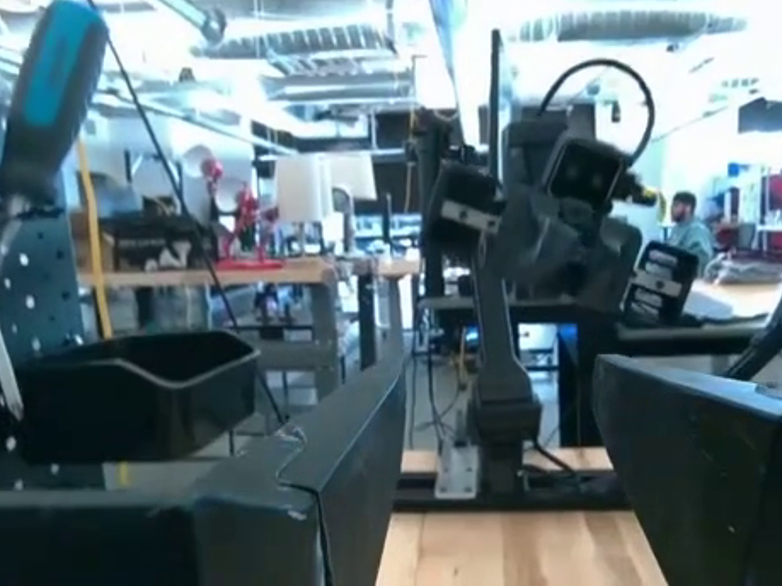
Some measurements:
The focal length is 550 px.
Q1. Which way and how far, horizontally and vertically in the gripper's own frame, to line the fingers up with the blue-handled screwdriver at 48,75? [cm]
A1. Left: 23.7 centimetres / up: 6.1 centimetres.

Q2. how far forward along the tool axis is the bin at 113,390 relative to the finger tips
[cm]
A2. Approx. 14.0 centimetres.

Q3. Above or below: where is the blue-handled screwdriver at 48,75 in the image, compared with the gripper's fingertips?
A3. Above.

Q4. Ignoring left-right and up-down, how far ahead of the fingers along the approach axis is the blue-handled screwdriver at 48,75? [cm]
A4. Approx. 22.4 centimetres.

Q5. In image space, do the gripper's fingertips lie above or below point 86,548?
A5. Above.

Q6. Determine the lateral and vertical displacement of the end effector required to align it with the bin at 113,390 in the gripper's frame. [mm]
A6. Left: 182 millimetres / down: 87 millimetres.

